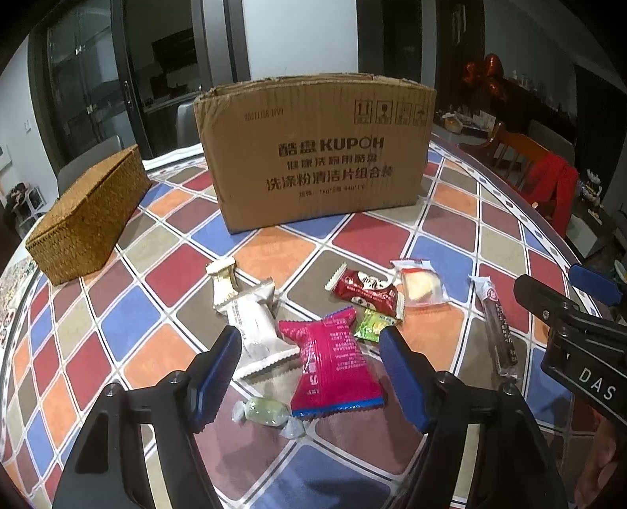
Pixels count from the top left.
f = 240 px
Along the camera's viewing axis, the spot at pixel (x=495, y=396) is 5.8 centimeters out.
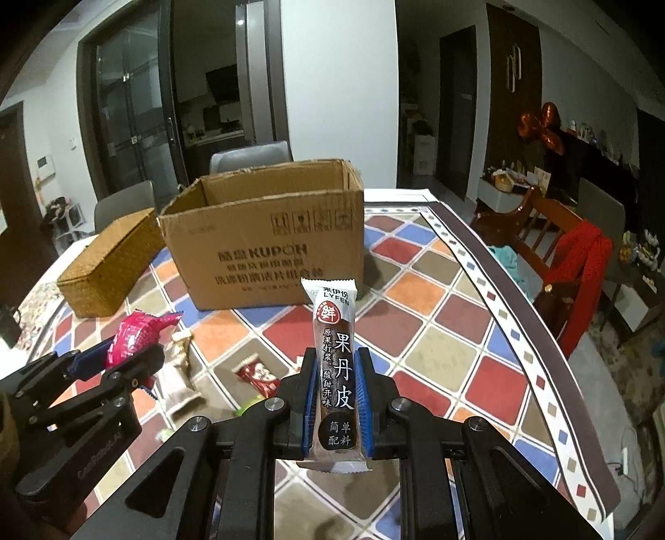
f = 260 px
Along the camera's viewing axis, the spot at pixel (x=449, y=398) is 22.1 centimeters out.
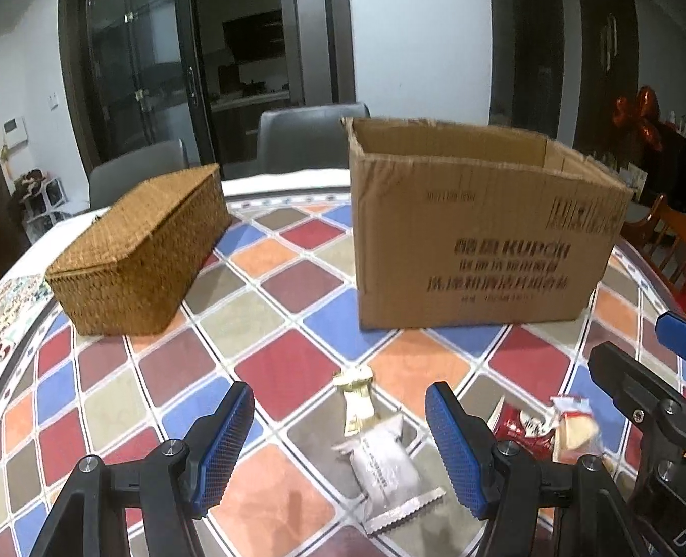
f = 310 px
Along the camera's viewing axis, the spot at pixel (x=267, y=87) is 297.9 centimeters out.
